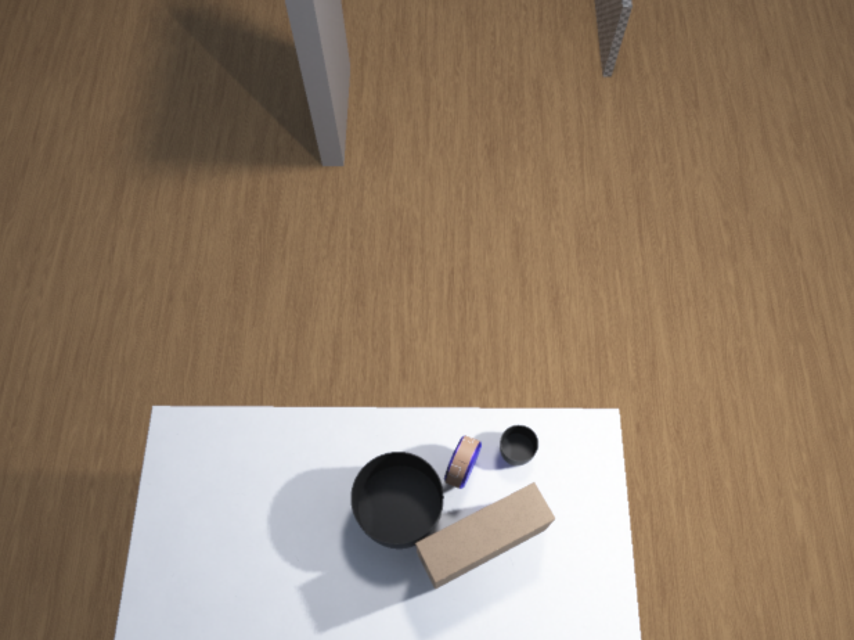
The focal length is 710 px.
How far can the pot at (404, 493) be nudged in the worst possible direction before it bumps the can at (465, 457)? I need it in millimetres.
around 9mm

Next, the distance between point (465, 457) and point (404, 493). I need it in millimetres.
around 135mm

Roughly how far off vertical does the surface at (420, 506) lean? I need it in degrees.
around 90 deg

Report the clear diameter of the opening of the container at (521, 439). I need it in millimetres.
around 61mm

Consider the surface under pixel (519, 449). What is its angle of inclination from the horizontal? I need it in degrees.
around 0 deg

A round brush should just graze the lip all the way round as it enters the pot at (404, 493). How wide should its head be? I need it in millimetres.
around 143mm

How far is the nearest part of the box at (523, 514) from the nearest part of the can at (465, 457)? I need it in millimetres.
around 53mm

